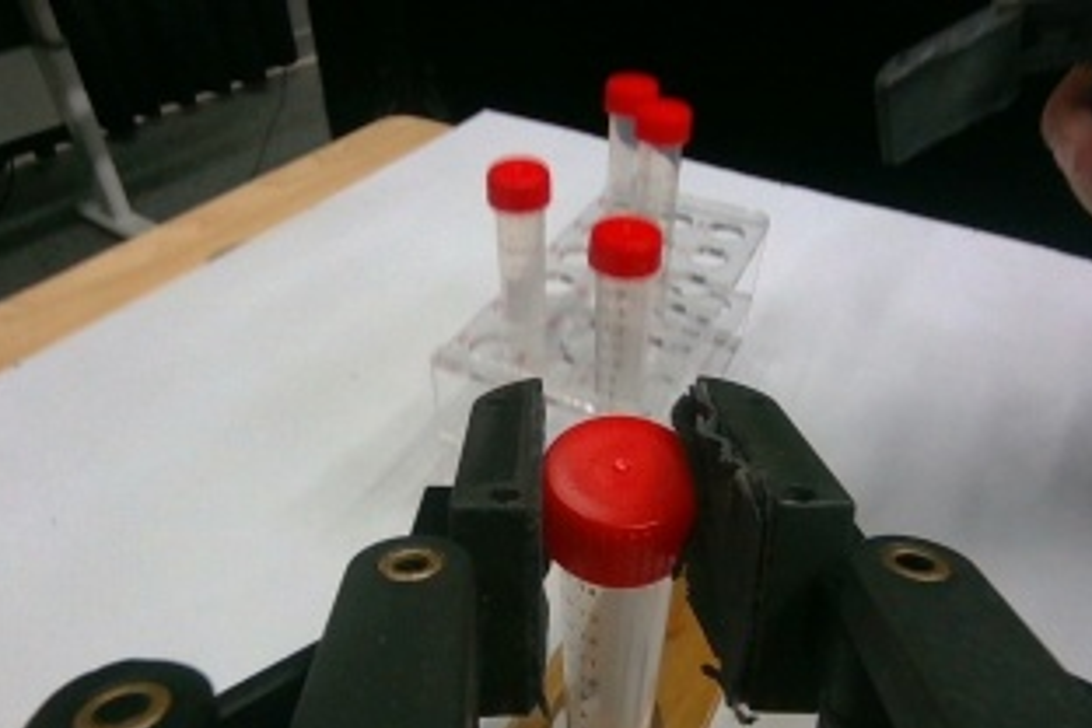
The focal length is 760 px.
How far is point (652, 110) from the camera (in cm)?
28.9
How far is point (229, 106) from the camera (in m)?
2.256
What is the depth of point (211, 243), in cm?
50.0
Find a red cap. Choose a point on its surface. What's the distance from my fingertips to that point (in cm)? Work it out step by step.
Where the fingertips would meet: pixel (610, 471), depth: about 11.4 cm
Red cap: pixel (624, 243), depth: about 21.2 cm
Forward = object depth - fingertip depth = 21.2 - 11.4 = 9.8 cm
Right of the fingertips: about 1.2 cm
Down from the fingertips: about -5.7 cm
Straight-line distance = sqrt(forward^2 + right^2 + down^2) = sqrt(9.8^2 + 1.2^2 + (-5.7)^2) = 11.4 cm
